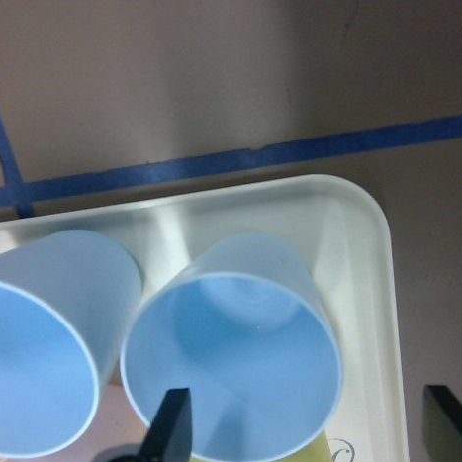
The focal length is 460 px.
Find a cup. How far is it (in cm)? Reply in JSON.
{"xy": [17, 393], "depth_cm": 18.9}
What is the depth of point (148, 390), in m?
0.166
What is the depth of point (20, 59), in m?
0.208
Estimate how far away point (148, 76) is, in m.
0.208
